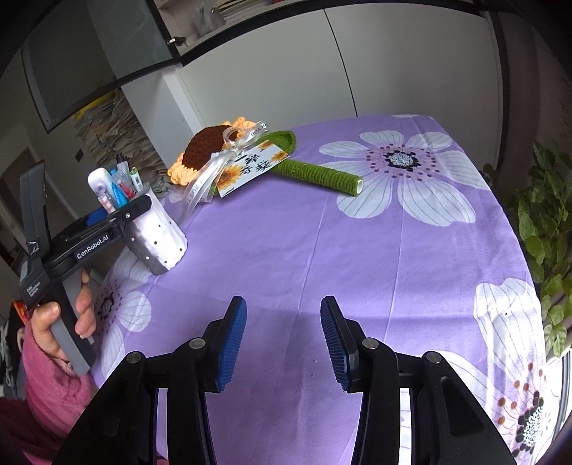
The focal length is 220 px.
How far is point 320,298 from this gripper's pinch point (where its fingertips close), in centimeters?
4.1

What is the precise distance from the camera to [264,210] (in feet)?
0.868

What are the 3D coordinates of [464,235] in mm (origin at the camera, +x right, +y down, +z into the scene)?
(159, -8, 146)

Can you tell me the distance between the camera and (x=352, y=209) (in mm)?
216

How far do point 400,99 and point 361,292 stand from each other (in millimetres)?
624

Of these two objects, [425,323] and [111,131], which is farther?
[111,131]

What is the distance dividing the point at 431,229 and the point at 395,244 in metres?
0.040

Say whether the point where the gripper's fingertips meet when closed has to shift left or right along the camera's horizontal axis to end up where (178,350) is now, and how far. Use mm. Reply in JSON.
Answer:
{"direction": "left", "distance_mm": 42}

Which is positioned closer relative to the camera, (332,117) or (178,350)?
(178,350)

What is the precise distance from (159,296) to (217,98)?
2.207 ft

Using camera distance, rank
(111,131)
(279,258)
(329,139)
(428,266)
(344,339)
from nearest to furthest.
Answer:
(344,339), (428,266), (279,258), (329,139), (111,131)

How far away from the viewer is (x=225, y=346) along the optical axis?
78mm

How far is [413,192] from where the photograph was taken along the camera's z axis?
7.97 inches

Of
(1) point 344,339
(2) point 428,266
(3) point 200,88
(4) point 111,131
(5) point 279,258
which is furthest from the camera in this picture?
(4) point 111,131

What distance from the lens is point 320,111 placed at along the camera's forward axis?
0.577 meters

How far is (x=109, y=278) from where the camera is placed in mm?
295

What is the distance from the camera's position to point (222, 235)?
257 mm

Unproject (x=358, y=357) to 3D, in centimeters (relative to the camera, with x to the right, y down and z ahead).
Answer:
(2.8, 4.3, 7.2)

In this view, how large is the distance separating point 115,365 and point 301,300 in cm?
22.9

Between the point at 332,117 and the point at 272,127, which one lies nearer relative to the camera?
the point at 332,117

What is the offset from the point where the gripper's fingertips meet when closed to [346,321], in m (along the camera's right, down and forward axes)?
(0.027, -0.002, -0.036)

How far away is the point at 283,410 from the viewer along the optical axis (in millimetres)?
112

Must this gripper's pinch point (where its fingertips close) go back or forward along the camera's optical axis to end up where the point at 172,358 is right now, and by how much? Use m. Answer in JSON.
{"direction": "back", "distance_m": 0.064}

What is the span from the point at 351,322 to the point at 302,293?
7.9 cm

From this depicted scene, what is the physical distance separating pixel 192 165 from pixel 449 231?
408 mm

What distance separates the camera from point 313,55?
44.1 cm

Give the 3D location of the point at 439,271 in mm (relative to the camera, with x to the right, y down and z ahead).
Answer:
(119, 21, 137)
